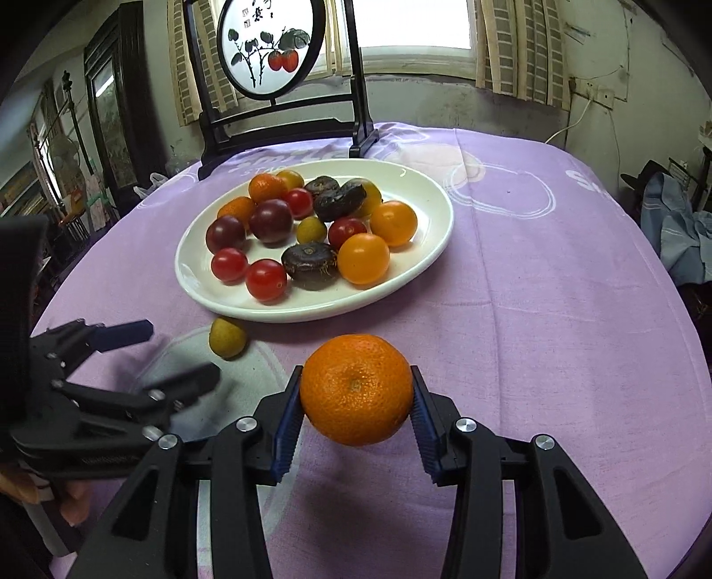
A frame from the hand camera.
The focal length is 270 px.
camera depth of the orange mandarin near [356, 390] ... 9 cm
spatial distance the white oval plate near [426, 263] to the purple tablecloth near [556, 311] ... 11 cm
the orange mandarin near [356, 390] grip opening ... 4 cm
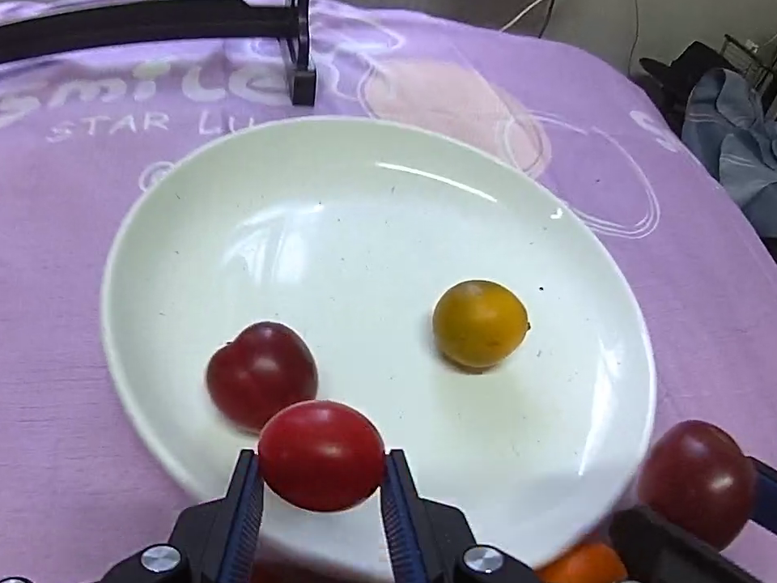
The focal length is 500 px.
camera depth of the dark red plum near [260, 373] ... 17 cm
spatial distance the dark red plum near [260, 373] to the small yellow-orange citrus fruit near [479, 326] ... 9 cm
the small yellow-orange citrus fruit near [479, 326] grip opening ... 4 cm
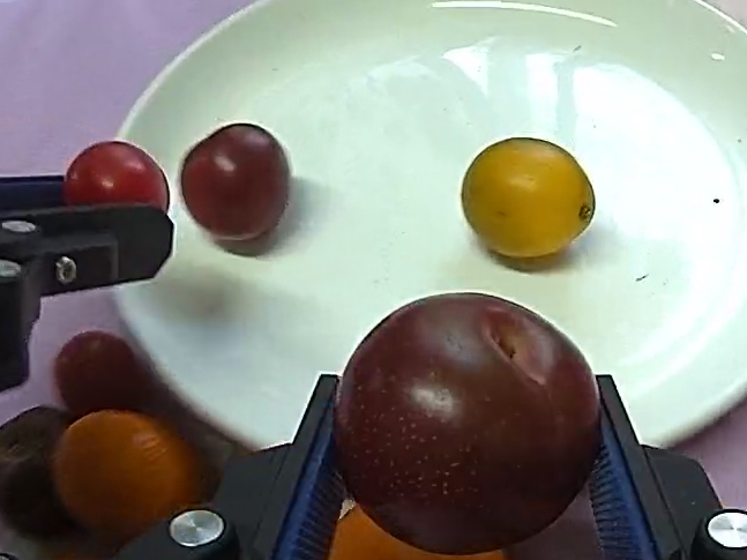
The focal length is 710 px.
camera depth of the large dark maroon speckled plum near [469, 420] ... 9 cm
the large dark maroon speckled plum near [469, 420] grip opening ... 4 cm
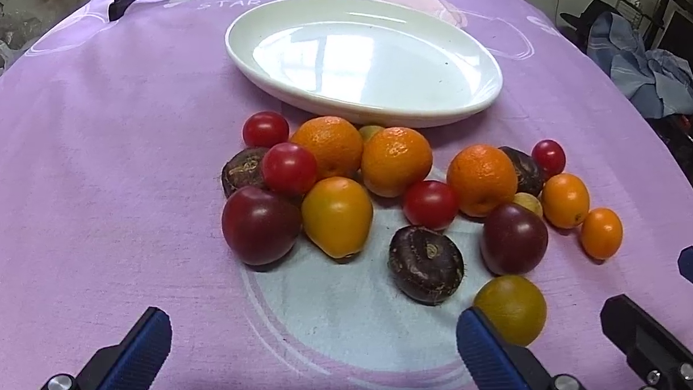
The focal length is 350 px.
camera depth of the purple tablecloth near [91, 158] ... 23 cm
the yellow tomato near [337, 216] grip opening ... 4 cm
